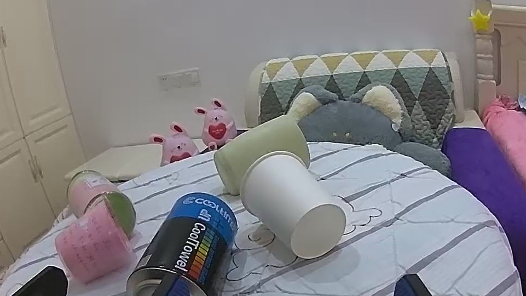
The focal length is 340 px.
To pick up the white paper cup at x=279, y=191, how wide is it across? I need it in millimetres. 56 mm
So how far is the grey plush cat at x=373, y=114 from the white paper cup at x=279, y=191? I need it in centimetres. 74.1 cm
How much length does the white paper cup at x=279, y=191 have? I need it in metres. 0.106 m
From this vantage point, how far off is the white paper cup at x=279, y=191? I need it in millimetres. 284 mm
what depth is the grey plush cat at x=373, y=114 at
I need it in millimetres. 945 mm
